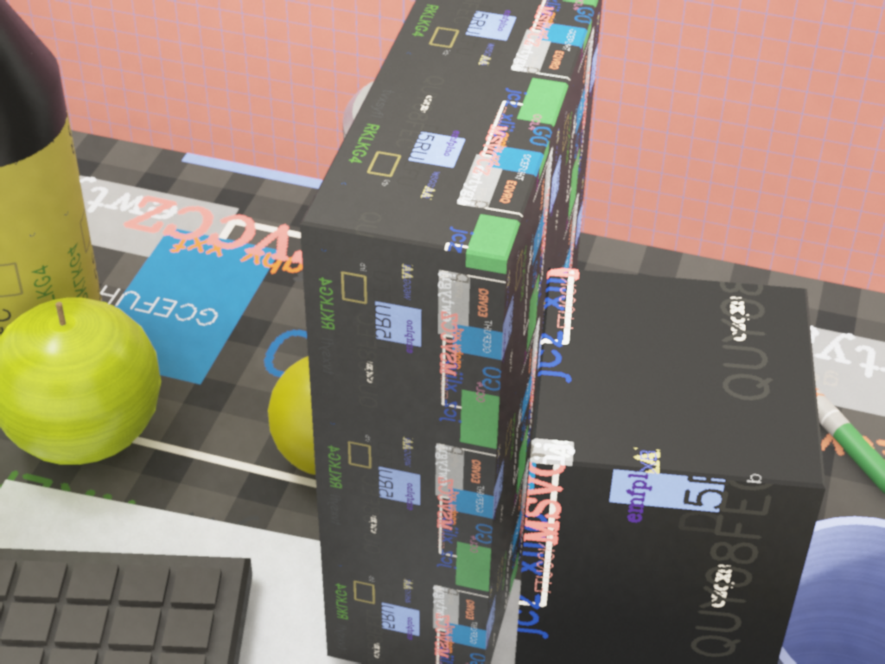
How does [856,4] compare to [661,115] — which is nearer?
[856,4]

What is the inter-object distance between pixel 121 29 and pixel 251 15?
0.309 feet

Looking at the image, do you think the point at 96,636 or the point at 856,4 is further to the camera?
the point at 856,4

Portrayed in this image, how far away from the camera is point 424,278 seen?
1.402 feet

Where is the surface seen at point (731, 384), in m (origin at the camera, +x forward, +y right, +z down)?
(0.388, 0.072, 0.013)

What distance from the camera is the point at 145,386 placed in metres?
0.608

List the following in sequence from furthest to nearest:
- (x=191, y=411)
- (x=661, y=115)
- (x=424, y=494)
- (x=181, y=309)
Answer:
1. (x=661, y=115)
2. (x=181, y=309)
3. (x=191, y=411)
4. (x=424, y=494)

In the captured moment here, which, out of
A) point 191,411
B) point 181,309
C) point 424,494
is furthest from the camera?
point 181,309

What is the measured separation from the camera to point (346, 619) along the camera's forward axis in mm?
544

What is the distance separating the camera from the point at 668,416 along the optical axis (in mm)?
379

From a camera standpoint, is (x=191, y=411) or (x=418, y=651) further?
(x=191, y=411)

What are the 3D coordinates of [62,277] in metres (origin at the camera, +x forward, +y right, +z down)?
(0.633, -0.155, -0.022)

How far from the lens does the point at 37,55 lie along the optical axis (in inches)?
22.94

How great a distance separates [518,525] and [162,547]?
0.140m

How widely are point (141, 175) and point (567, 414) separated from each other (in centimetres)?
44.5

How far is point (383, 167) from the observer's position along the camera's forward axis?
0.444m

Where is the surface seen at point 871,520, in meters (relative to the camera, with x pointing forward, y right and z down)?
(0.486, 0.134, 0.059)

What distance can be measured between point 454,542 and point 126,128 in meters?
0.610

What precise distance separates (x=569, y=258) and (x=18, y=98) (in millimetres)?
212

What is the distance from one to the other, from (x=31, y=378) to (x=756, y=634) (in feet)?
1.009

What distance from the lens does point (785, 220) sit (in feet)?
3.037

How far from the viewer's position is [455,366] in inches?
17.60

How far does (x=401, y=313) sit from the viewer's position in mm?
438
